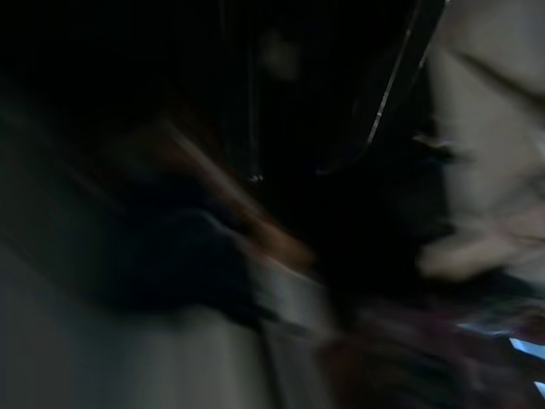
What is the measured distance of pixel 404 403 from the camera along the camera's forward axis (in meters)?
0.889

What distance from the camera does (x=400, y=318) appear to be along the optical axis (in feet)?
3.109

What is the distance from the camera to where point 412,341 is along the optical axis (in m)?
0.931

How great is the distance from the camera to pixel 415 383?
90.6 cm

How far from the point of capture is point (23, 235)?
2.648ft

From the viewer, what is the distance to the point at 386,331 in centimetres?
93.2

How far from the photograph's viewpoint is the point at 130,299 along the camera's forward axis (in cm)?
87.3

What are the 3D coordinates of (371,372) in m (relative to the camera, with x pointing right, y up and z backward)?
(0.233, -0.396, -0.904)

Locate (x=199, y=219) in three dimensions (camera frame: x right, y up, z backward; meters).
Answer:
(-0.176, -0.036, -0.934)

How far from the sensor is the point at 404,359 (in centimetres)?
92.0

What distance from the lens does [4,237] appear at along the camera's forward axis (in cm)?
78.6

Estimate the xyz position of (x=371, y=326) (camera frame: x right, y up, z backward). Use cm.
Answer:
(24.0, -29.4, -93.1)
